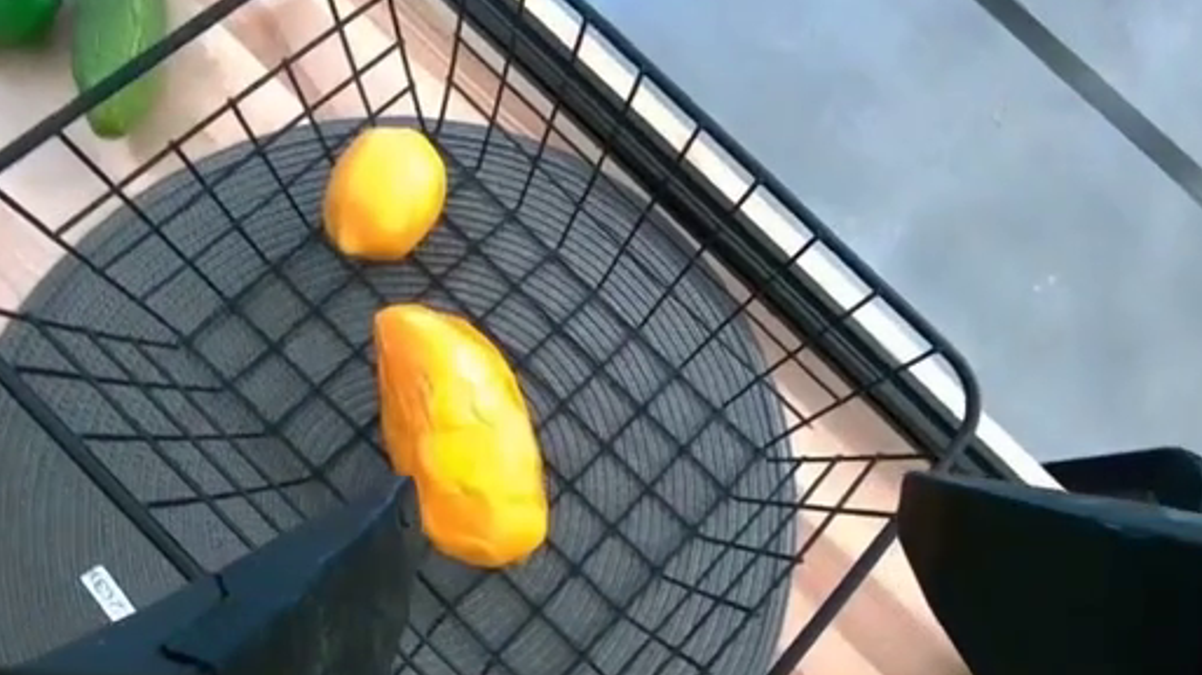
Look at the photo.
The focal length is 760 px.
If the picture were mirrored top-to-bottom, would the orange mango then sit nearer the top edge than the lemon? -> yes
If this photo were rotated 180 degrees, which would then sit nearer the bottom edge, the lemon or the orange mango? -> the lemon
